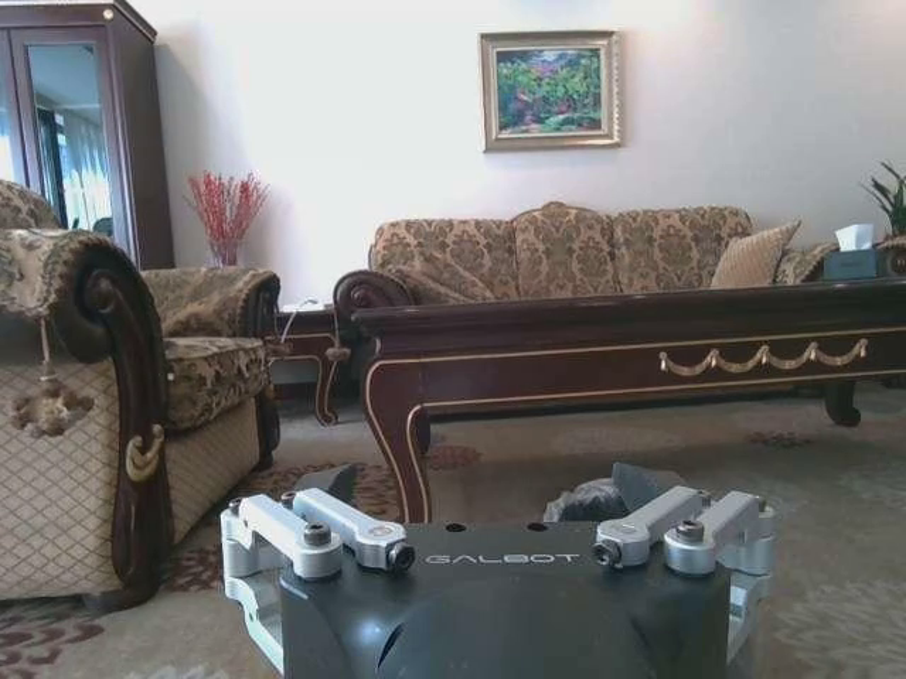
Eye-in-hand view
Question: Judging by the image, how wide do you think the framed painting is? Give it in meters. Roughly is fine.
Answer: about 0.8 m

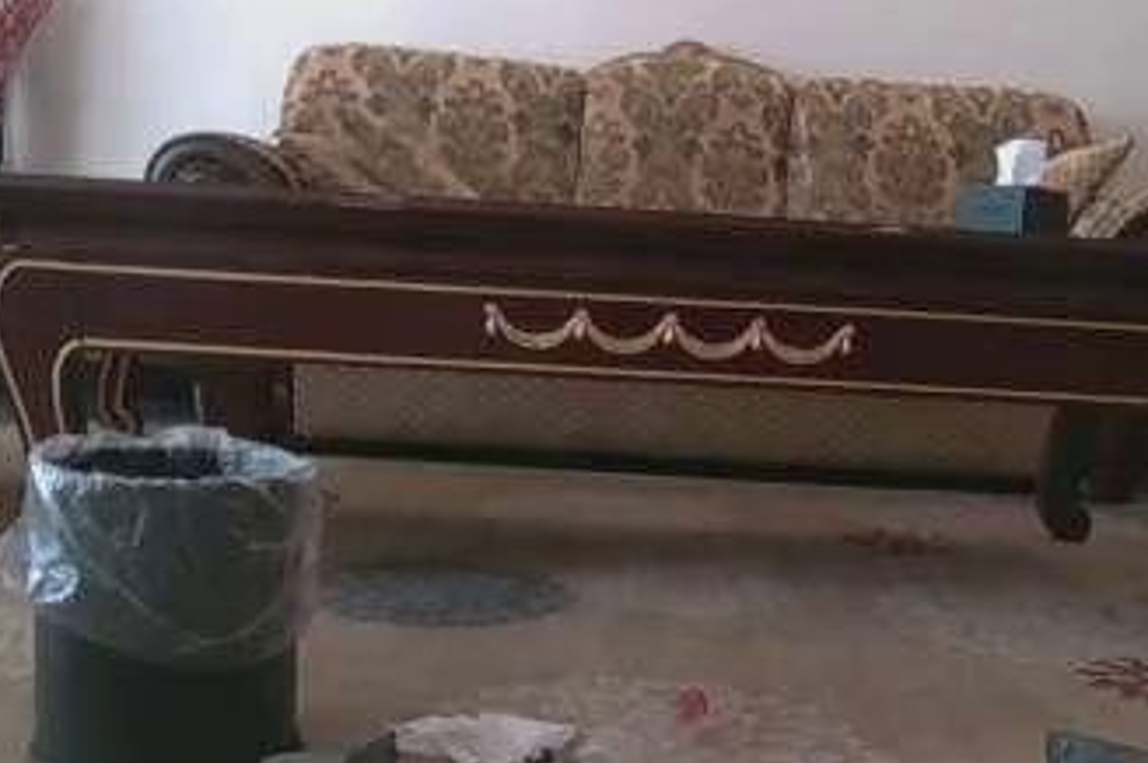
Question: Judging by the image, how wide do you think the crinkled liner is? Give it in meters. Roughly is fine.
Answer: about 0.2 m

